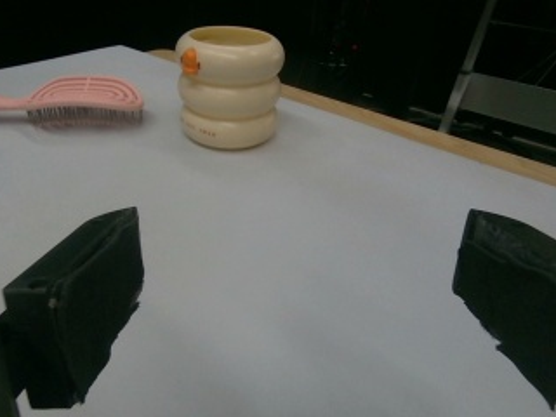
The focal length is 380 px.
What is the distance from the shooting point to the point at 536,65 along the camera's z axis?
62.20 inches

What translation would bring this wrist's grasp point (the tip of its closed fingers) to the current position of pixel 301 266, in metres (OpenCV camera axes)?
(0.012, 0.033, 0.143)

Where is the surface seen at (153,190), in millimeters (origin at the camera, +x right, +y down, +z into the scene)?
(-104, -15, 312)

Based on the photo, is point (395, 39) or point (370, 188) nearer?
point (370, 188)

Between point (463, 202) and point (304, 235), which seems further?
point (463, 202)

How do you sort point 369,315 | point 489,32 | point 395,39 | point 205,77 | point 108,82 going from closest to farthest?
1. point 369,315
2. point 205,77
3. point 108,82
4. point 489,32
5. point 395,39

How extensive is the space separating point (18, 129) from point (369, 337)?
0.390 meters

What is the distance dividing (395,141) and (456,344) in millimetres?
260

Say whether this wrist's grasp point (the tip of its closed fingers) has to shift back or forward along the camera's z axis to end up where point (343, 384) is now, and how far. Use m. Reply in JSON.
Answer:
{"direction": "forward", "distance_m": 0.079}

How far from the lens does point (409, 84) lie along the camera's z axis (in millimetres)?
1682

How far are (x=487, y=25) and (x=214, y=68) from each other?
1.475m

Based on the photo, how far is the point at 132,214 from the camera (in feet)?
0.278

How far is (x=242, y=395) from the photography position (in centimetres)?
18.3

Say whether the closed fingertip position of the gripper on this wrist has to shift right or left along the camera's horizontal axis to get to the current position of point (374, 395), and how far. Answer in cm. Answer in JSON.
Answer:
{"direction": "right", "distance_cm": 4.4}

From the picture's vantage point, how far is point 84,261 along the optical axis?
67 mm

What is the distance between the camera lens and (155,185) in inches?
12.53

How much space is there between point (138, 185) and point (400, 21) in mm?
1776

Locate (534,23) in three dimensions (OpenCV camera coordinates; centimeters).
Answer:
(98.7, -71.5, 149.6)

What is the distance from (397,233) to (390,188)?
64 millimetres

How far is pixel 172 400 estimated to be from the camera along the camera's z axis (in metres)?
0.177

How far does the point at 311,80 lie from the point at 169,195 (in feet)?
4.958

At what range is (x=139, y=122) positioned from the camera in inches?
16.18

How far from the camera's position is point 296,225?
0.292 metres

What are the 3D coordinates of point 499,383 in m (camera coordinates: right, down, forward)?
(0.115, 0.091, 0.201)

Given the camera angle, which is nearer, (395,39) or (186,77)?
(186,77)

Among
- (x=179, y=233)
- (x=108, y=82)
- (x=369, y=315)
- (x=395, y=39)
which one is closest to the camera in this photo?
(x=369, y=315)

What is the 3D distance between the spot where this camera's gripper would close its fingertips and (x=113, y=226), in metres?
0.051
